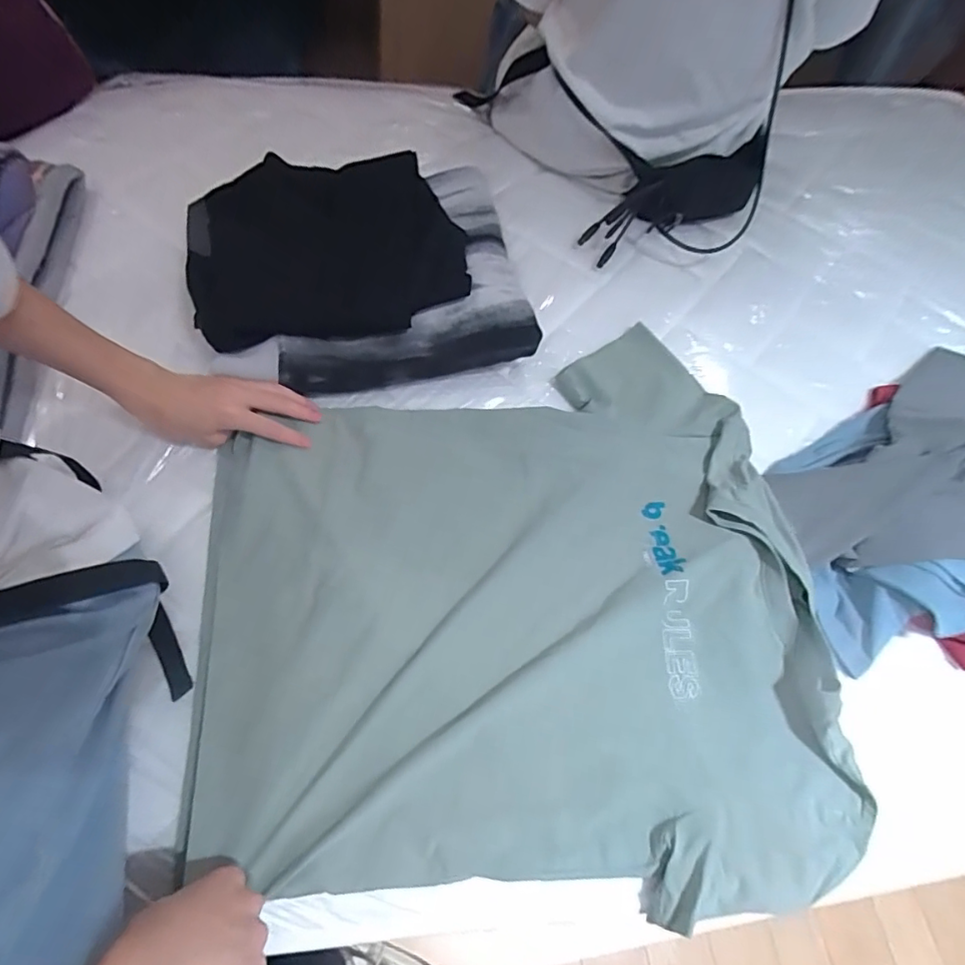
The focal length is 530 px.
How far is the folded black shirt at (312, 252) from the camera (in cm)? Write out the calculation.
Edges: (186, 258), (466, 258)
Actual size ≈ 31.4 cm
Apparent size = 466 − 186 = 280 px
Depth = focal length × actual size / apparent size = 530 × 31.4 / 280 = 59.4 cm
